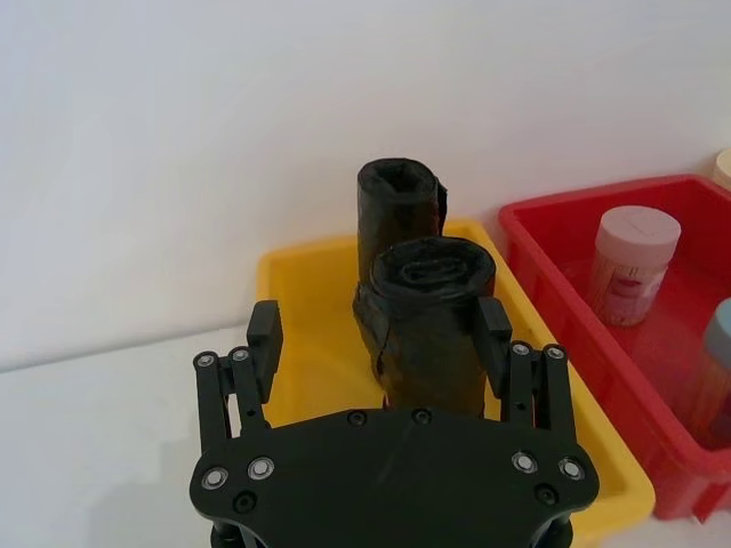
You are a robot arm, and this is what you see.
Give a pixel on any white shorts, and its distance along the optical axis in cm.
No white shorts in view
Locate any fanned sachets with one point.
Not in view
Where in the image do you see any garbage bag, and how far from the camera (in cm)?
(428, 325), 17 cm
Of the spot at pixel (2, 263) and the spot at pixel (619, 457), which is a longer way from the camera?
spot at pixel (2, 263)
